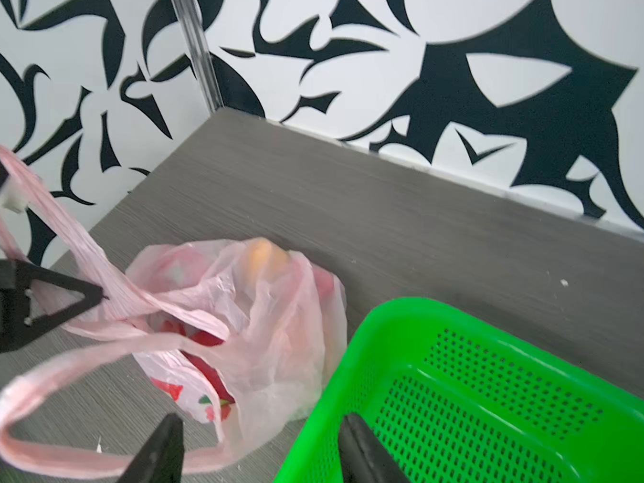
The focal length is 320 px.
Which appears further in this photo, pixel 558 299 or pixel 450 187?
pixel 450 187

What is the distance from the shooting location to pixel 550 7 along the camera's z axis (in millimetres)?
426

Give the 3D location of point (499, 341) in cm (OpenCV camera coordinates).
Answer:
(16.3, 8.8, 33.6)

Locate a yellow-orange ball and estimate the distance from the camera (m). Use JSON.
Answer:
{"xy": [264, 256], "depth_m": 0.410}

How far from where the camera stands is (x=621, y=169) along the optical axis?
510mm

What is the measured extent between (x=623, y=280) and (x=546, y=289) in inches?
3.46

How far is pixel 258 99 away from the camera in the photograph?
71.8 centimetres

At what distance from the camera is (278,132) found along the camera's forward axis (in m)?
0.703

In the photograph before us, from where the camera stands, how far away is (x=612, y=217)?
55.1 centimetres

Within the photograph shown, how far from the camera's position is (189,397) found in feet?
1.067

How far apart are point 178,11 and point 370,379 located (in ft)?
2.373

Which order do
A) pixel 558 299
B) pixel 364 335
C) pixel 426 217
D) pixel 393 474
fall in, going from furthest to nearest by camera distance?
pixel 426 217, pixel 558 299, pixel 364 335, pixel 393 474

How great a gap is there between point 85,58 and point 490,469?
31.14 inches

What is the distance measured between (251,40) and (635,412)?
71.1 cm

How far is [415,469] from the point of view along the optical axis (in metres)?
0.351

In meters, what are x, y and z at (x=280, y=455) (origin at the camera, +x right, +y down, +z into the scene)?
(-0.050, 0.231, 0.366)

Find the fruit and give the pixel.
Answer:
(203, 338)

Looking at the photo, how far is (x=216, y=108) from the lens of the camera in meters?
0.778
